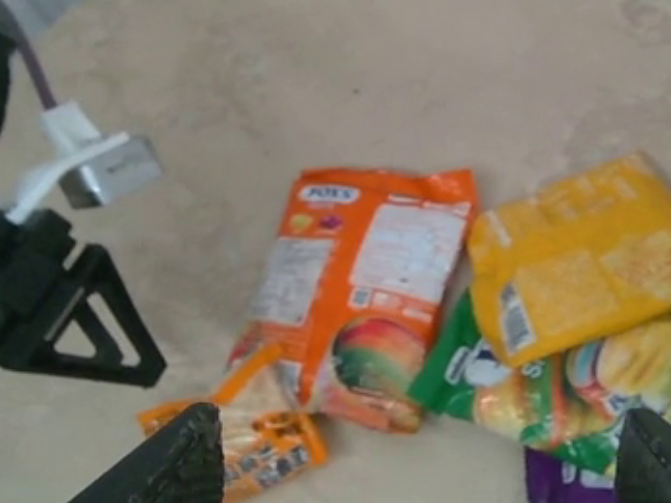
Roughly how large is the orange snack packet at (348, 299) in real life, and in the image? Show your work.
Real size ~ 16.3 cm
Edge pixels: (320, 410), (382, 170)
Size in the image = sqrt((382 - 320)**2 + (410 - 170)**2) = 248 px
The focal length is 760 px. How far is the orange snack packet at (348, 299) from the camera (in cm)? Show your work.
Distance from the camera = focal length * real size / size in the image = 760 * 16.3 / 248 = 50.0 cm
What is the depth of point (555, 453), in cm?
38.4
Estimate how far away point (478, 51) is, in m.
0.581
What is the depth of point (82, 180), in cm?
37.5
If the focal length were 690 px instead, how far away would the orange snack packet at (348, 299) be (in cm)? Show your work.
Distance from the camera = focal length * real size / size in the image = 690 * 16.3 / 248 = 45.4 cm
